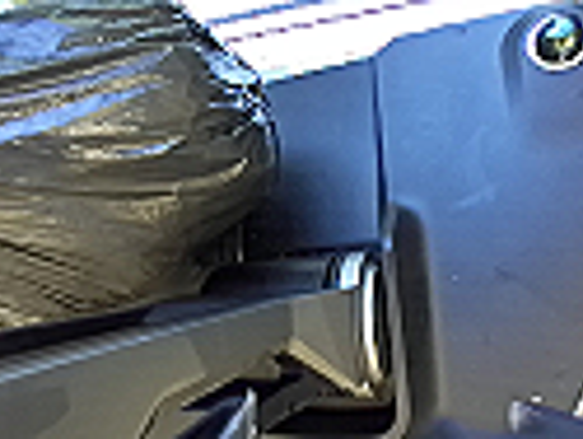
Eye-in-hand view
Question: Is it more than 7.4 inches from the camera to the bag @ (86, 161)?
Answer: yes

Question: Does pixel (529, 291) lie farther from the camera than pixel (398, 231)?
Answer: no

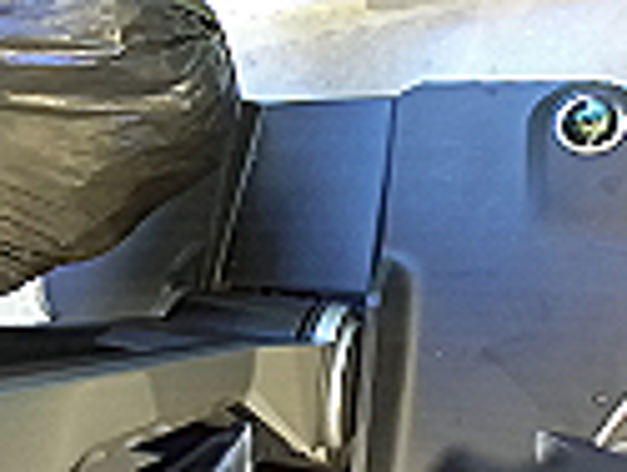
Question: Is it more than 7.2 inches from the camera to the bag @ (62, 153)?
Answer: yes

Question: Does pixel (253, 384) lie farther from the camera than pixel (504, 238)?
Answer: no

